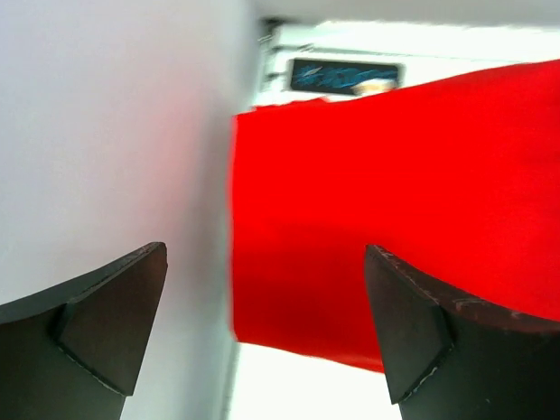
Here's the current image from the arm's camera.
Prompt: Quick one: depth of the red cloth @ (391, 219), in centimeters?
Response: about 27.5 centimeters

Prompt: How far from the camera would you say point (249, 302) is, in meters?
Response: about 0.307 meters

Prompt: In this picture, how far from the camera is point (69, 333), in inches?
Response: about 3.2 inches

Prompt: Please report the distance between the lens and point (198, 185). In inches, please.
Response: about 12.3 inches

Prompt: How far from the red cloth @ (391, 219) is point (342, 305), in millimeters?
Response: about 78 millimeters

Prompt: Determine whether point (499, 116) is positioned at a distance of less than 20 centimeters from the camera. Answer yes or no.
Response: no

